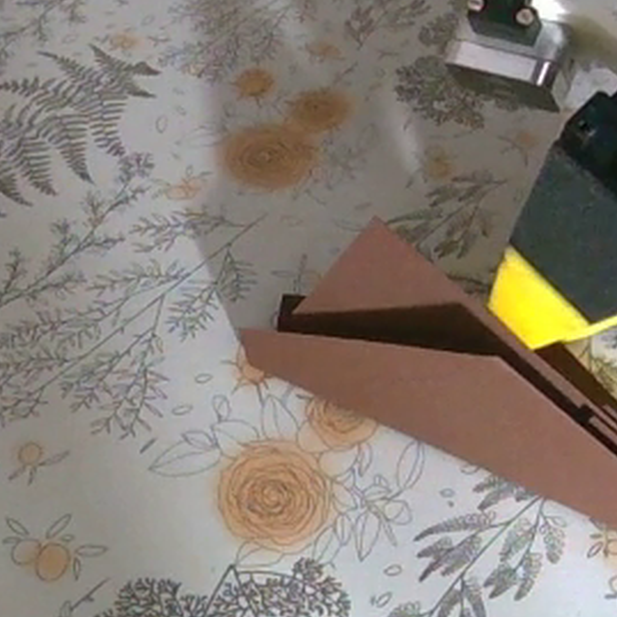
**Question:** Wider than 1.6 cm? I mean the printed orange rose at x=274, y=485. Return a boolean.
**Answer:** True

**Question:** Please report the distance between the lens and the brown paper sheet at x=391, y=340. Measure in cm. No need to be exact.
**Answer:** Roughly 30 cm.

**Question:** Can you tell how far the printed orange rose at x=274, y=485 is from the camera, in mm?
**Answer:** It's about 311 mm away.

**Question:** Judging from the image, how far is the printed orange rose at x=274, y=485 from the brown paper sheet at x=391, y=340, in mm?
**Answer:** Estimated: 65 mm.

